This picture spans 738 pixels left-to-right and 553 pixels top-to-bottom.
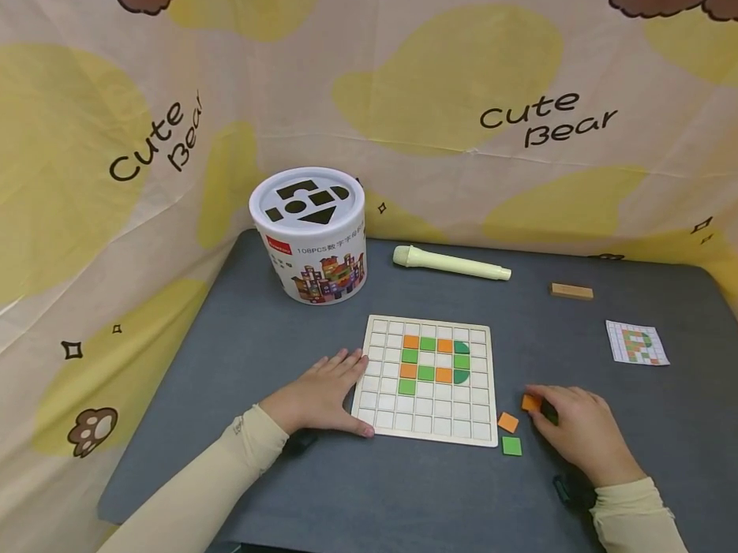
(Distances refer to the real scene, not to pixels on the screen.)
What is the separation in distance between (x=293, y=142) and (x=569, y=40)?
418mm

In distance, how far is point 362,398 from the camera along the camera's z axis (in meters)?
0.600

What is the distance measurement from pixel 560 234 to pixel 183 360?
2.409 feet

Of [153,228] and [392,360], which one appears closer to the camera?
[153,228]

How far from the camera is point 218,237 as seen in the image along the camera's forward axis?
2.422 ft

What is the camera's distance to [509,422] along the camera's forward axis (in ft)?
1.881

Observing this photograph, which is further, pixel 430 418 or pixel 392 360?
pixel 392 360

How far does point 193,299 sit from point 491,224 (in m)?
0.592

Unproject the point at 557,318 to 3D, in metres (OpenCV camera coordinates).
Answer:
(0.354, 0.087, 0.692)

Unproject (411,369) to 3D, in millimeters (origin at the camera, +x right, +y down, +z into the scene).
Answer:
(72, 174, 631)

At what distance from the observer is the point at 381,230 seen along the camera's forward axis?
0.765m

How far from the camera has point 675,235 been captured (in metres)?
0.691

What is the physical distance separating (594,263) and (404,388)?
507mm

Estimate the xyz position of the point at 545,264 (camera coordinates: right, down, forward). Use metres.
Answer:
(0.368, -0.029, 0.767)

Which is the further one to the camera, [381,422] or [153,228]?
[381,422]

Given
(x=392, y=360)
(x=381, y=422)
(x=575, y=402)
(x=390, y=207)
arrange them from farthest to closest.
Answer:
1. (x=390, y=207)
2. (x=392, y=360)
3. (x=381, y=422)
4. (x=575, y=402)

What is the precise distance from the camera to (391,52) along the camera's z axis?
0.498 m

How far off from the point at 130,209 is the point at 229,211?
0.917 ft

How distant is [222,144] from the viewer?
0.626 metres

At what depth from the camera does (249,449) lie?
0.452 metres

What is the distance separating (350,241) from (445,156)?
223mm

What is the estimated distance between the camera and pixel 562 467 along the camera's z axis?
514mm

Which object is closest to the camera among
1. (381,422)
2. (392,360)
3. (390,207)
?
(381,422)
